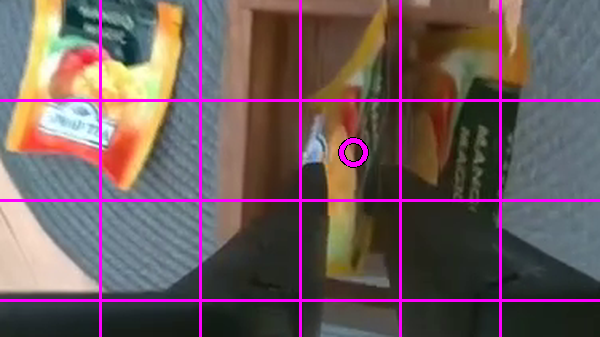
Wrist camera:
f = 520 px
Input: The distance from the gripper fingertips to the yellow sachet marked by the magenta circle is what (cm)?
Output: 0.8 cm
